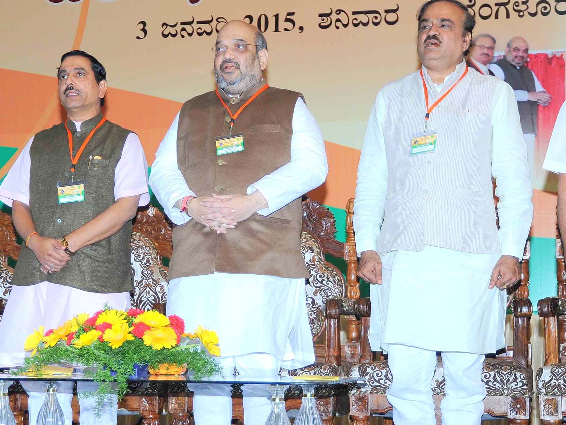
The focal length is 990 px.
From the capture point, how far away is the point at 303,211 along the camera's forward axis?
16.3 feet

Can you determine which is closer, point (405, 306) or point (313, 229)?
point (405, 306)

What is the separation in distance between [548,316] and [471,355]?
678 mm

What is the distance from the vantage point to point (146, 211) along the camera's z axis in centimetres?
527

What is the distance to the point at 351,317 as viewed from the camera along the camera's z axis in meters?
4.36

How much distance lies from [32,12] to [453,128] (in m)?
3.86

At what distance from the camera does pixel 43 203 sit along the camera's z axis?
3.95 m

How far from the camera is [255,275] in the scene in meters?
3.60

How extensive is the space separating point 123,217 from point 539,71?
3.11m

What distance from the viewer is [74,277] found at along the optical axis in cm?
378

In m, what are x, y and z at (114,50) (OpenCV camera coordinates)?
(-1.10, -1.06, 6.45)

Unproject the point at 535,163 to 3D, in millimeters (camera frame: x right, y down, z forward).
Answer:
(1481, -285, 5944)

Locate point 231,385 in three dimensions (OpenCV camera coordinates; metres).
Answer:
(-0.16, 0.52, 2.96)

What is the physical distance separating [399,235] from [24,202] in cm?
155

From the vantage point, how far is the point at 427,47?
3.68m

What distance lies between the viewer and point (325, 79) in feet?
20.3

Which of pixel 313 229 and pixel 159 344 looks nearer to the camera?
pixel 159 344

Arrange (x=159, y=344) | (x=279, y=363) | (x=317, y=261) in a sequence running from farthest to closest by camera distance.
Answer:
1. (x=317, y=261)
2. (x=279, y=363)
3. (x=159, y=344)

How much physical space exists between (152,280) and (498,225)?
1.66 metres

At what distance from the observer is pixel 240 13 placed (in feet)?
20.9

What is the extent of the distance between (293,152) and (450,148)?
58cm

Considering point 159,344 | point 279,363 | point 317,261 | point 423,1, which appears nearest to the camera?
point 159,344

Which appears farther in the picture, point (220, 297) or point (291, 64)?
point (291, 64)
